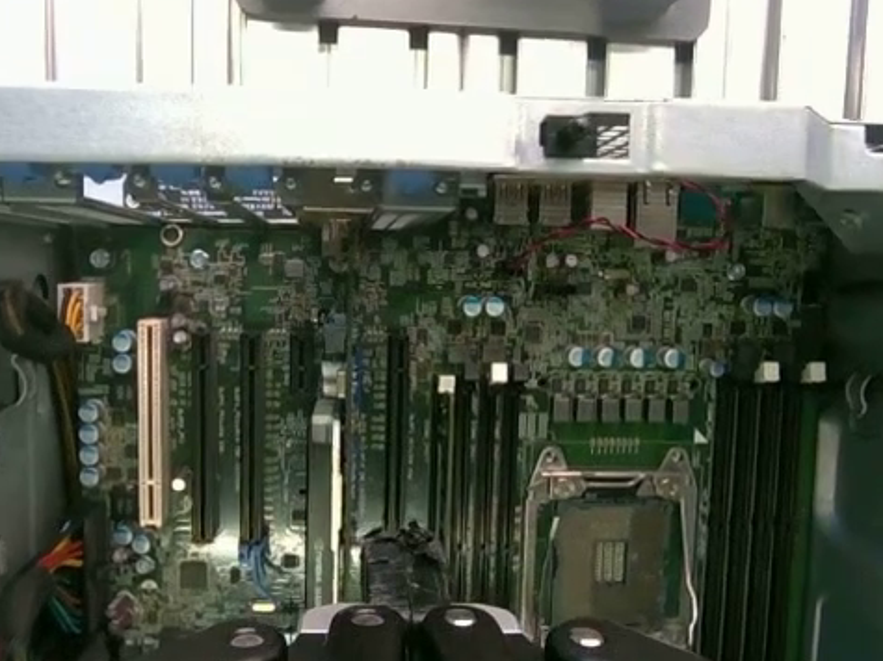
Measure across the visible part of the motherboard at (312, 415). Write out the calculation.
Actual span ~ 27.3 cm
Endpoints: (79, 417), (719, 413)
Apparent span = sqrt((719 - 79)**2 + (417 - 413)**2) = 640 px
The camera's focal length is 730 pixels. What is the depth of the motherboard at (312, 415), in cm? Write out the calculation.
Distance = focal length * actual span / apparent span = 730 * 27.3 / 640 = 31.1 cm
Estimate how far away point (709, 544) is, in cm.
32.1
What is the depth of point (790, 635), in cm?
32.4
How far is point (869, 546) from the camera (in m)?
0.29
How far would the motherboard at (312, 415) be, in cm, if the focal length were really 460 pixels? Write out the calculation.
Distance = focal length * actual span / apparent span = 460 * 27.3 / 640 = 19.6 cm
